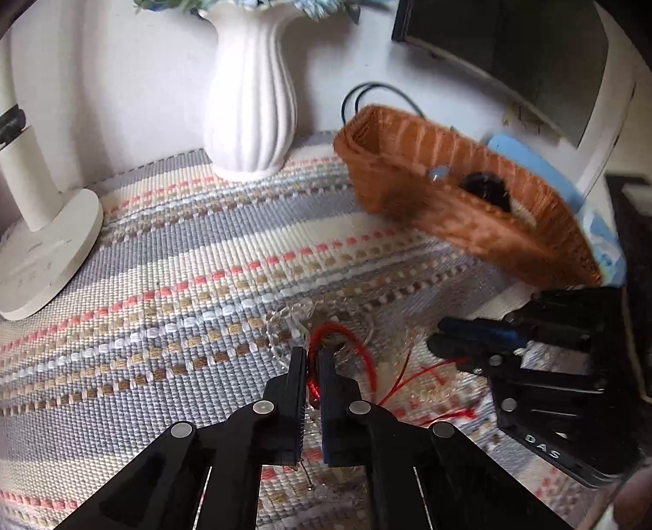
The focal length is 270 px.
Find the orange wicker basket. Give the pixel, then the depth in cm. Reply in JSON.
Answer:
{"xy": [406, 196], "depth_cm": 18.8}

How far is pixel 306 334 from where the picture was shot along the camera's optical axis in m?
0.151

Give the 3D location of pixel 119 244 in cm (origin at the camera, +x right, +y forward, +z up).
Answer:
(-16.6, 16.9, 2.0)

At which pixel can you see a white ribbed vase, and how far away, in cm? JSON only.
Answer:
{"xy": [251, 97], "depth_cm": 17.5}

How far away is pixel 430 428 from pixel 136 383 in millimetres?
146

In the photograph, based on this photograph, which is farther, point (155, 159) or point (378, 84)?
point (378, 84)

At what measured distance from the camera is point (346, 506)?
0.294 ft

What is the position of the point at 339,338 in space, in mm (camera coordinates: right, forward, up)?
(8, 150, -42)

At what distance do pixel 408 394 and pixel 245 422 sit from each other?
0.103 metres

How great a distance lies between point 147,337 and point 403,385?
154 millimetres

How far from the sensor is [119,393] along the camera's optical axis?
0.339ft

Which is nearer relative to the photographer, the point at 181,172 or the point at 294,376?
the point at 294,376

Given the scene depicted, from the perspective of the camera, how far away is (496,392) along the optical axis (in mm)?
98

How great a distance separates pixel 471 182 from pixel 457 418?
199 mm

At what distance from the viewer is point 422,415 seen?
127mm

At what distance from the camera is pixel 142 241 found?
174mm

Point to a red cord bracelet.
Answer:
(344, 331)

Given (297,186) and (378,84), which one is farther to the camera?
(378,84)

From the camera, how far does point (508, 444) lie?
0.115 metres

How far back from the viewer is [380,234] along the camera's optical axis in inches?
8.59
